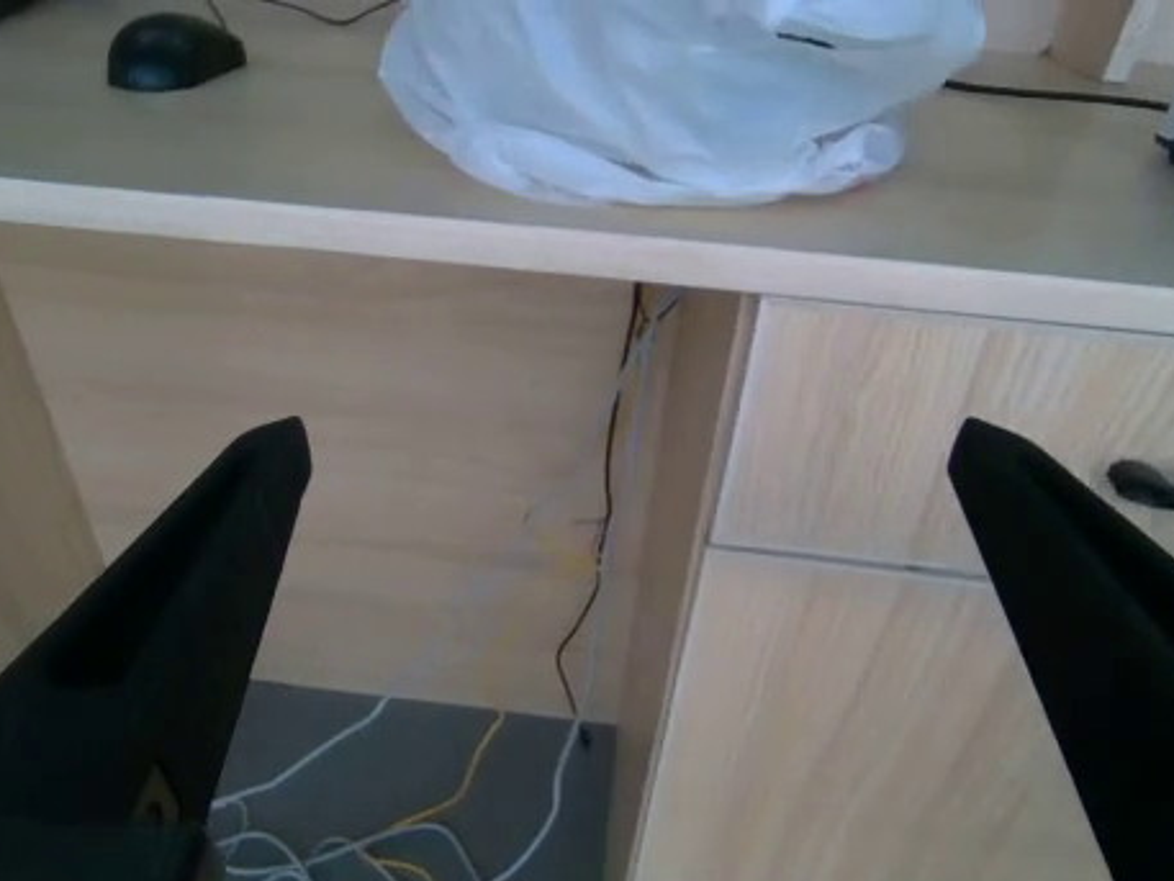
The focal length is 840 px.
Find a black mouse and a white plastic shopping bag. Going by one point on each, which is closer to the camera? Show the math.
Black mouse: pixel (173, 52), depth ≈ 44.4 cm
White plastic shopping bag: pixel (594, 101), depth ≈ 31.2 cm
Compare the depths: 31.2 < 44.4
Closer to the camera: white plastic shopping bag
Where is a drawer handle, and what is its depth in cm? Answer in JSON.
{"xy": [1144, 486], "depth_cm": 35.3}
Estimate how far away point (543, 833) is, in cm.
108.4
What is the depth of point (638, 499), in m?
0.938
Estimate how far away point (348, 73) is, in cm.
46.3
